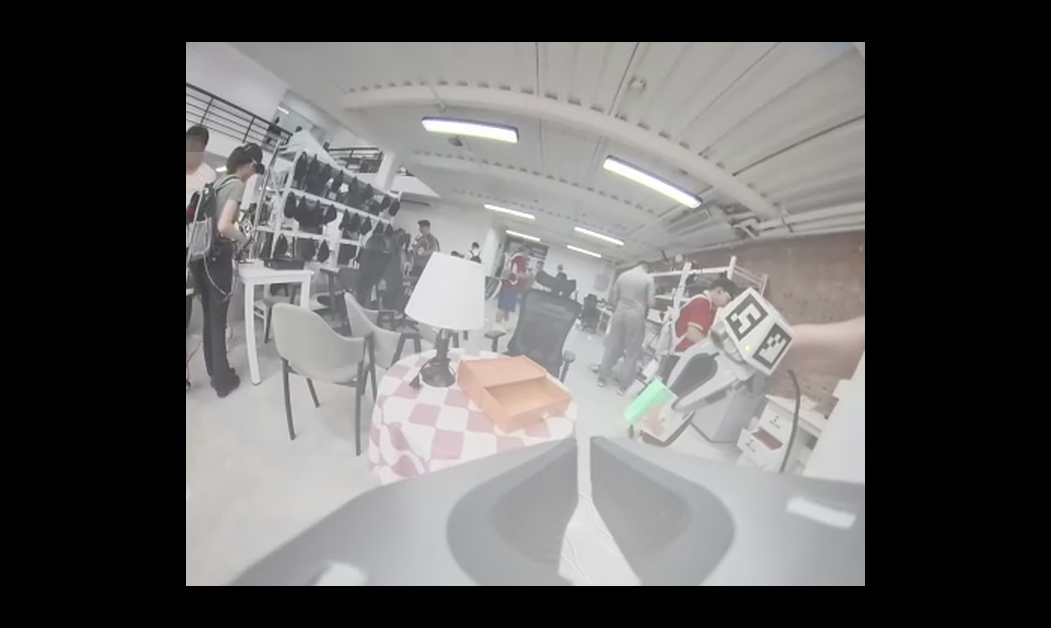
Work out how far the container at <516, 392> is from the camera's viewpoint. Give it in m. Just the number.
0.66
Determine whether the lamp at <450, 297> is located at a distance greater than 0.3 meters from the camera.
Yes.
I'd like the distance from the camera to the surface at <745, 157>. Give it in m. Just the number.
1.30
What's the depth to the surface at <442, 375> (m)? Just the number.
0.65
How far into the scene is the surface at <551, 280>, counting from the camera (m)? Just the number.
1.91
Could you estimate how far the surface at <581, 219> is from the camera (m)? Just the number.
4.62
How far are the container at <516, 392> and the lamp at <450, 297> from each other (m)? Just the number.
0.33
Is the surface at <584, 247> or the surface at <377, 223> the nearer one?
surface at <377, 223>
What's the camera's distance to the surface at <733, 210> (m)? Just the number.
2.05
